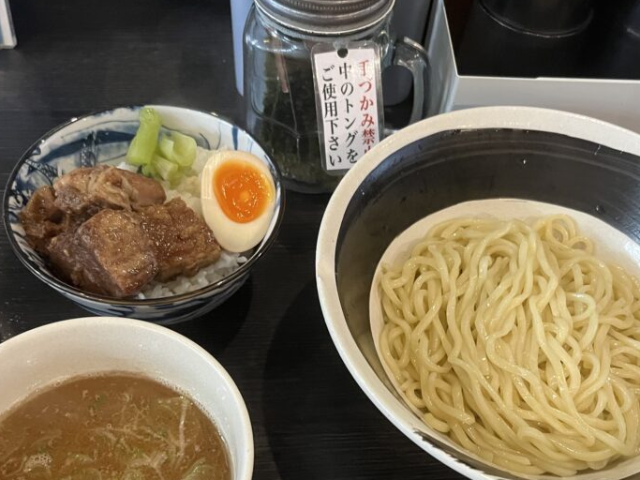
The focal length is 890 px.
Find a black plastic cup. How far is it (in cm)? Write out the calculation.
Position in the image: (516, 48)
Edge pixels: (461, 43), (581, 52)
Size in pixels = sqrt((581 - 461)**2 + (52 - 43)**2) = 120 px
True size ~ 6.7 cm
Depth = focal length * true size / size in pixels = 890 * 6.7 / 120 = 49.7 cm
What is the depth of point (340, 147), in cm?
46.3
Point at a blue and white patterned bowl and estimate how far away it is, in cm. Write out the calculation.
Position in the image: (112, 151)
Edge pixels: (17, 164), (272, 243)
Size in pixels = sqrt((272 - 17)**2 + (243 - 164)**2) = 267 px
True size ~ 13.3 cm
Depth = focal length * true size / size in pixels = 890 * 13.3 / 267 = 44.3 cm
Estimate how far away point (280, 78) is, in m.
0.467
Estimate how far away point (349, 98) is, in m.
0.447
